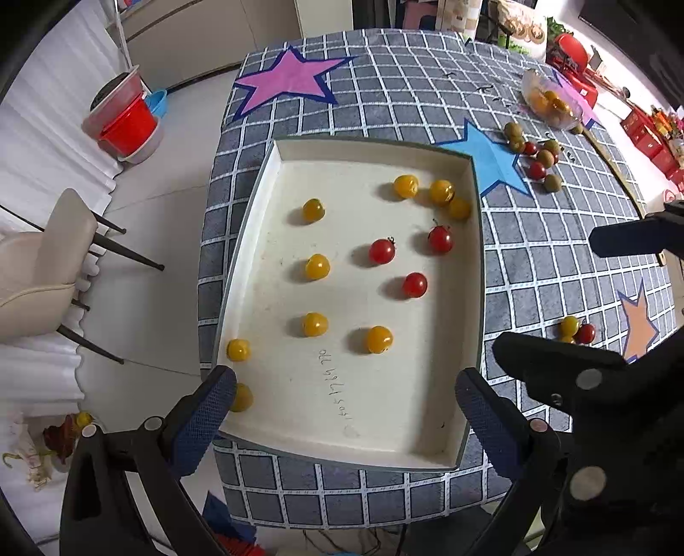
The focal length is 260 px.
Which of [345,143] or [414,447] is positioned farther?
[345,143]

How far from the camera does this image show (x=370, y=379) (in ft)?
0.702

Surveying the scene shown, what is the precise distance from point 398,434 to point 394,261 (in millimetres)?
156

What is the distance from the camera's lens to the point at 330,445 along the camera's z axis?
0.203 meters

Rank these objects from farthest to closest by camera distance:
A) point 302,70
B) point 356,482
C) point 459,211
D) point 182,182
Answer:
point 182,182
point 302,70
point 459,211
point 356,482

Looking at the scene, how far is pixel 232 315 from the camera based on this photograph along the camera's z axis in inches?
8.63

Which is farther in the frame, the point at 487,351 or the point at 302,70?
the point at 302,70

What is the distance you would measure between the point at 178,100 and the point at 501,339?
206.8 cm

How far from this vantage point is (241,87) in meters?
0.321

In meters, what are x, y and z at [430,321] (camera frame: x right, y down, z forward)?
(0.076, 0.026, 0.221)

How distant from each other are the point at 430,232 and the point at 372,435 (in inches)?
7.65

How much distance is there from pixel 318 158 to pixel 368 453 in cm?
29.9

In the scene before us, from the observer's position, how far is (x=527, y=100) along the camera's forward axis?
0.269 meters

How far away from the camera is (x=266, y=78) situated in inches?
12.68

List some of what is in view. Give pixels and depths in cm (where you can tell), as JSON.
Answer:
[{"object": "beige chair", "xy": [47, 265]}, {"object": "shallow cream tray", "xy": [342, 411], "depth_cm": 20.9}]

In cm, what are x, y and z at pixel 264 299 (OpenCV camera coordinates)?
(-7.3, 0.7, 23.5)

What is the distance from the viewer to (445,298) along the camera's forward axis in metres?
0.225

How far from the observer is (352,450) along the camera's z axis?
200mm
